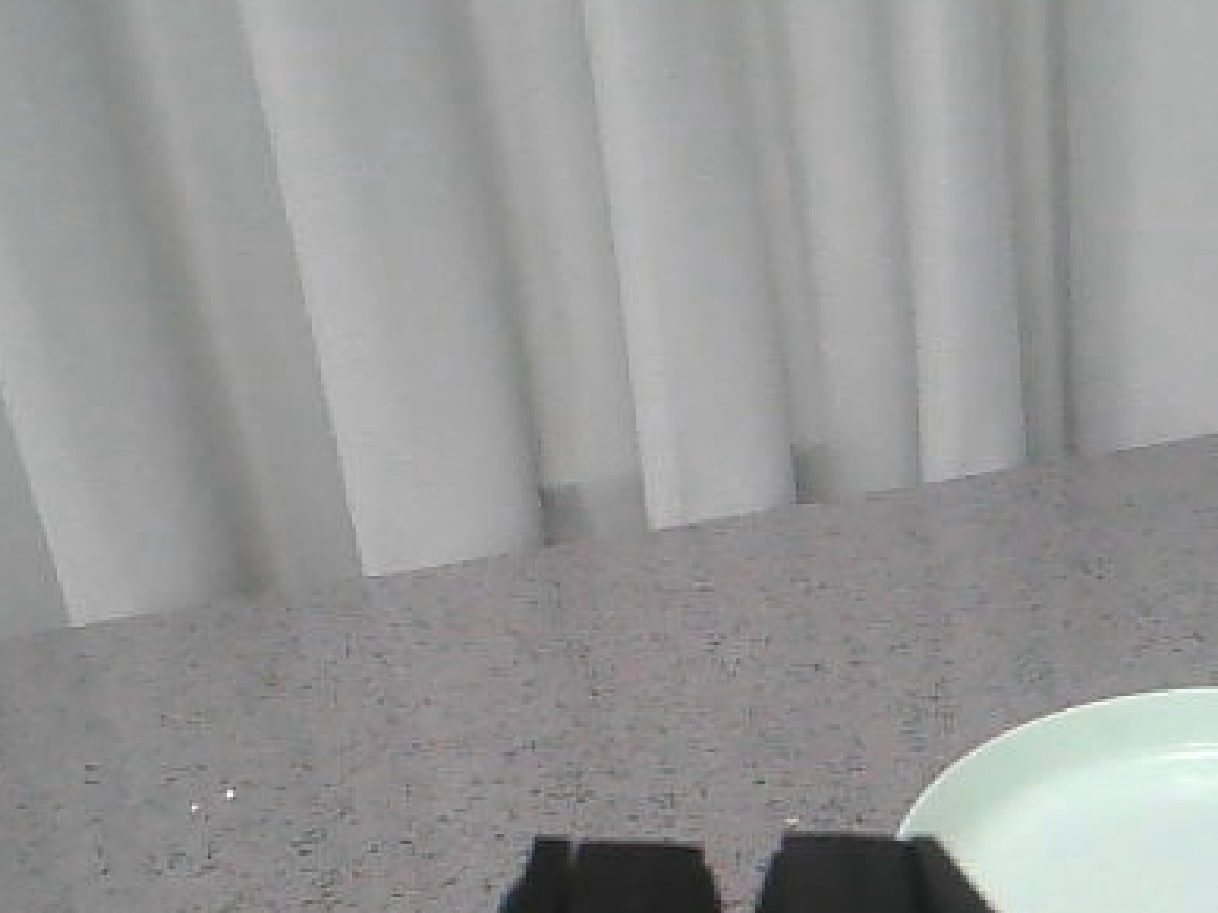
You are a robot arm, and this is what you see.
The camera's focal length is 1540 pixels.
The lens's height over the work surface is 10 in.
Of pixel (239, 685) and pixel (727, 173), pixel (239, 685) is lower.
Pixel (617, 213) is 6 in above the work surface.
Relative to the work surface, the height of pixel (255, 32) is 9 in.
